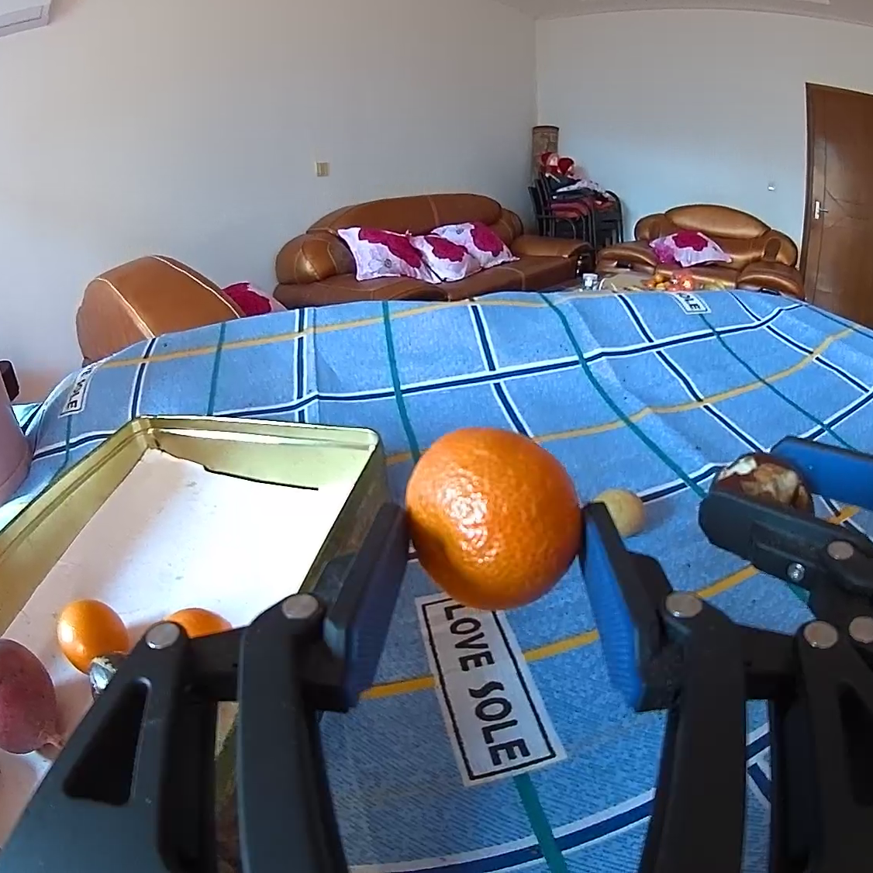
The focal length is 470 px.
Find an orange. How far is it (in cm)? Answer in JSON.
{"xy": [495, 521], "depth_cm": 10.1}
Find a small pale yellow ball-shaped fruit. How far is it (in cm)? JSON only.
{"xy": [628, 503], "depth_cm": 23.3}
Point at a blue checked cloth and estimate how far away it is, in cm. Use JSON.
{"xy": [645, 395], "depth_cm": 37.1}
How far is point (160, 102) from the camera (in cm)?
159.6
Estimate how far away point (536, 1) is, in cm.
318.9
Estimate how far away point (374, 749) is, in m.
0.132
